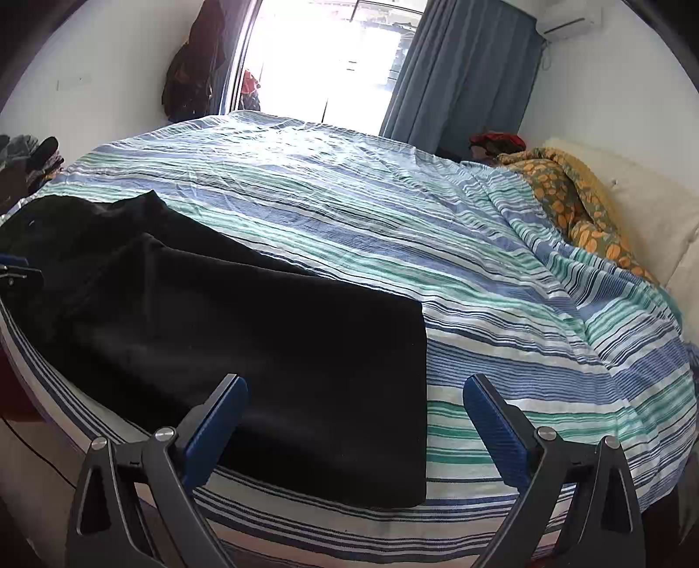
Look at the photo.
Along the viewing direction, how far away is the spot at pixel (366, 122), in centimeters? 221.0 cm.
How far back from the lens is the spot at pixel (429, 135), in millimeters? 1928 mm.
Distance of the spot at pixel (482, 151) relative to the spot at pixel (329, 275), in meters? 2.336 m.
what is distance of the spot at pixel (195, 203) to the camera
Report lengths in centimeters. 34.0 cm.
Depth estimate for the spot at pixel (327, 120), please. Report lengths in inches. 91.0 in.
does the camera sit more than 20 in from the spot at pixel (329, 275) No.
